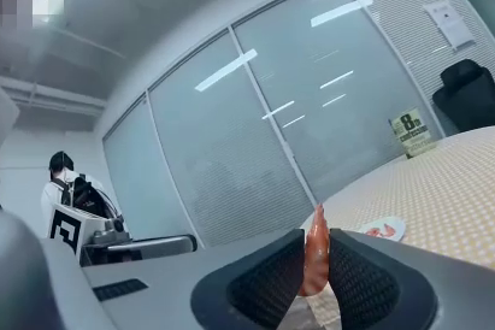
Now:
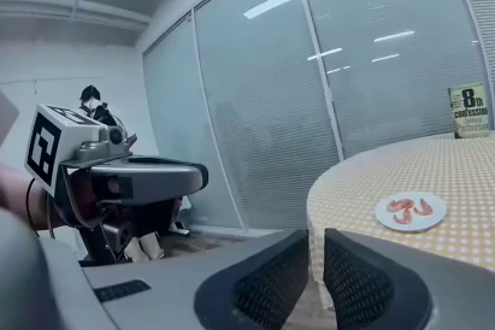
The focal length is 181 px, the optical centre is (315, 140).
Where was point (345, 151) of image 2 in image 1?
[316, 198]
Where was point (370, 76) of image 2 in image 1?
[321, 123]
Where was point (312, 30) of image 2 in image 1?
[259, 92]
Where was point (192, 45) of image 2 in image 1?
[149, 123]
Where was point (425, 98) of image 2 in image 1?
[374, 128]
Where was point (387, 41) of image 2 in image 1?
[331, 85]
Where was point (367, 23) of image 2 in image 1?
[308, 77]
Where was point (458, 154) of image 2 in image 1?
[413, 172]
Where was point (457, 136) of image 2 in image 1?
[408, 156]
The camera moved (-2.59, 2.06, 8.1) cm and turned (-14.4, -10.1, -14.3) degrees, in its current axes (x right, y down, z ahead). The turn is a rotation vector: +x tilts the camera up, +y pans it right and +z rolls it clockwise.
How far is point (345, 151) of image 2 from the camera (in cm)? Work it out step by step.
Match in image 1: (316, 198)
Lens distortion: small
Without the rotation = (316, 198) rotated by (14.4, 10.1, 14.3) degrees = (339, 154)
Parallax in x = 339 − 345 = -6 px, too small to triangulate
Depth ≈ 124.5 cm
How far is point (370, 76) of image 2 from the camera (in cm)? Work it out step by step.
Match in image 1: (321, 123)
Lens distortion: small
Without the rotation = (321, 123) rotated by (14.4, 10.1, 14.3) degrees = (365, 81)
Parallax in x = 365 − 370 = -5 px, too small to triangulate
Depth ≈ 111.7 cm
